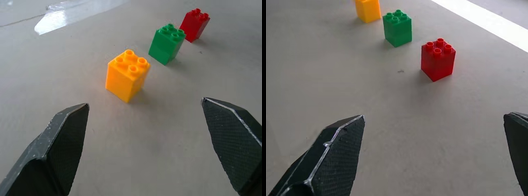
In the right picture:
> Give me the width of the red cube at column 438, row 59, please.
I'd put it at 3.8 cm.
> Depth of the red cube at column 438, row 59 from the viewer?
Estimated at 21.5 cm.
